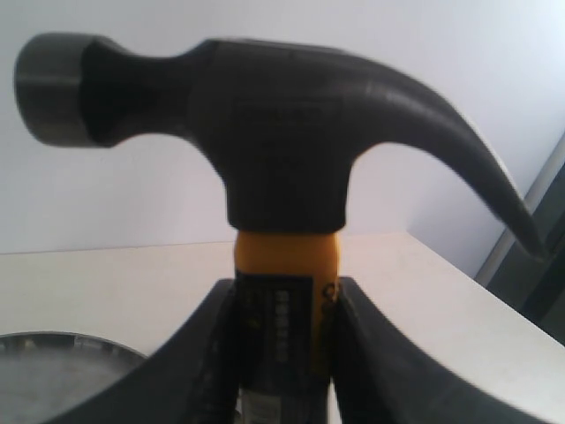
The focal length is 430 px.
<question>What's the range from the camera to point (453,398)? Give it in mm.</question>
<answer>64 millimeters</answer>
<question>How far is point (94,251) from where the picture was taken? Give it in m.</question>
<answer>0.543 meters</answer>
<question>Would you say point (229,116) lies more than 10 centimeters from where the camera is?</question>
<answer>no</answer>
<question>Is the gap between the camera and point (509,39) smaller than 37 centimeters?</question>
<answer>no</answer>
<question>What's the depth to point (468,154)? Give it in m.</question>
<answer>0.086 meters</answer>
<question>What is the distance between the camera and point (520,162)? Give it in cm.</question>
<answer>111.3 centimeters</answer>
